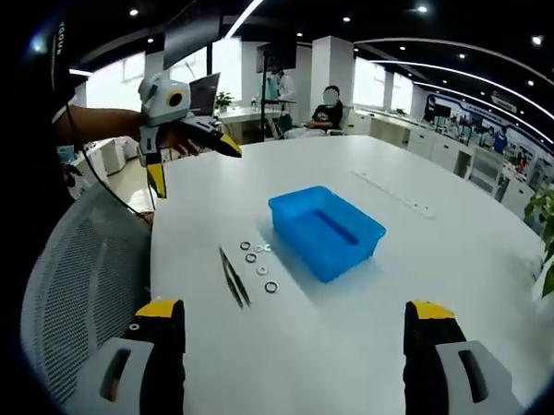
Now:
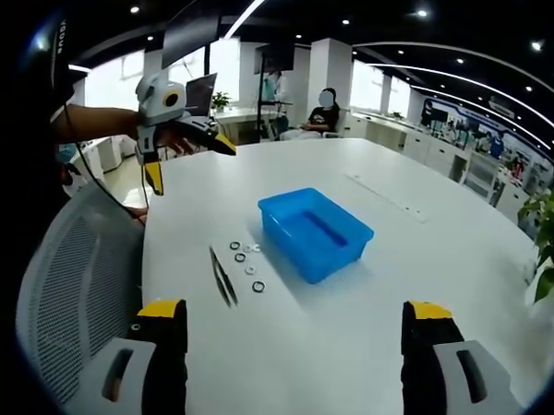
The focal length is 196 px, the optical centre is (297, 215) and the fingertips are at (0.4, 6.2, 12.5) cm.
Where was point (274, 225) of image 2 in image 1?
[285, 224]
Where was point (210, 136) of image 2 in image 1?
[214, 137]
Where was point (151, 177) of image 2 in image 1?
[154, 179]
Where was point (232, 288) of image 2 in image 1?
[244, 289]
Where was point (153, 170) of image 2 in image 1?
[156, 172]
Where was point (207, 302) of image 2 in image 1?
[218, 304]
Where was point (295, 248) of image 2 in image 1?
[306, 247]
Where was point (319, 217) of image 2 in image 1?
[329, 215]
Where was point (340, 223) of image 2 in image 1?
[351, 221]
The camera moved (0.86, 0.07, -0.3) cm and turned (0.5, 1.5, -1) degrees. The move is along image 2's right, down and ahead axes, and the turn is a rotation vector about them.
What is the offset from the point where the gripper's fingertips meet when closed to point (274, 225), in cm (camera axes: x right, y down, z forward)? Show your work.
In image 1: (285, 224)
Lens distortion: small
With the camera's turn undone = (285, 224) rotated by (-0.5, -1.5, 1) degrees = (280, 225)
Parallax in x = 280 - 274 = 6 px, too small to triangulate
Depth ≈ 30.1 cm
Right of the camera = (x - centre x) × depth / focal length = (274 - 297) × 30.1 / 196 = -3.5 cm
Down from the camera = (y - centre y) × depth / focal length = (225 - 215) × 30.1 / 196 = 1.5 cm
From the fingertips = (right, down, depth) - fingertips = (-3.5, 1.5, 30.1) - (0.4, 6.2, 12.5) = (-3.9, -4.7, 17.6) cm
Would the fingertips close on that exact spot? no
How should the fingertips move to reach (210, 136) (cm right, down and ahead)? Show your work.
In image 1: (214, 137)
Lens distortion: too large to triangulate
Depth ≈ 26.2 cm
Right of the camera ≈ -13.4 cm
Down from the camera ≈ -12.2 cm
From the fingertips = (right, down, depth) - fingertips = (-13.4, -12.2, 26.2) - (0.4, 6.2, 12.5) = (-13.8, -18.4, 13.7) cm
Would the fingertips close on that exact spot? no
